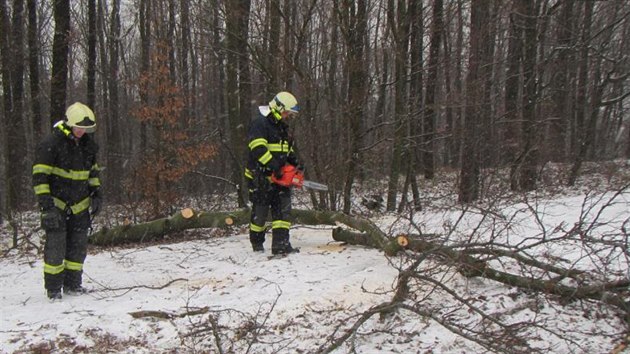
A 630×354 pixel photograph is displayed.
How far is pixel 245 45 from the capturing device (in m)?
11.0

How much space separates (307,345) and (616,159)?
14.9 metres

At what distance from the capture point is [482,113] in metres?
12.4

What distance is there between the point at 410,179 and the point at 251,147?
6.80m

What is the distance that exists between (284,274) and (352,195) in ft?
20.7

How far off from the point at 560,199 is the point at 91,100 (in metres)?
15.5

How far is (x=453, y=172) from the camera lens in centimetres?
1941

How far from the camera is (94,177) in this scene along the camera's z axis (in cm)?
565

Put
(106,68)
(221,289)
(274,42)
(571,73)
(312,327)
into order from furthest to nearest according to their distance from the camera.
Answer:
1. (106,68)
2. (571,73)
3. (274,42)
4. (221,289)
5. (312,327)

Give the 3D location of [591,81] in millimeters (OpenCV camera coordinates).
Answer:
(10166, -3511, 18141)

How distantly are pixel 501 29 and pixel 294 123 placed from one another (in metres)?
6.42

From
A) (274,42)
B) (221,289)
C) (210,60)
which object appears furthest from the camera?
(210,60)

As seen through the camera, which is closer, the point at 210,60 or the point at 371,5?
the point at 371,5

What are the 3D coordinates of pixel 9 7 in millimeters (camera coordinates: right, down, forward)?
(-10207, -5663, 16484)

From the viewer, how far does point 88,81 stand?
1756cm

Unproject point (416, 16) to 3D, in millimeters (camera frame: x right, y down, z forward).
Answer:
(2310, -3652, 11227)

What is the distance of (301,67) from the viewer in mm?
10906

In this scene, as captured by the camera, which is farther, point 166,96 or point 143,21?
point 143,21

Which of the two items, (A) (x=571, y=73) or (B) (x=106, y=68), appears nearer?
(A) (x=571, y=73)

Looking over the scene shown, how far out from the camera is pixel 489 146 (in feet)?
40.6

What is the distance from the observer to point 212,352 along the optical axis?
413 centimetres

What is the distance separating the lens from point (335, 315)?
4.60 metres

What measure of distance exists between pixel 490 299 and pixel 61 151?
459 cm
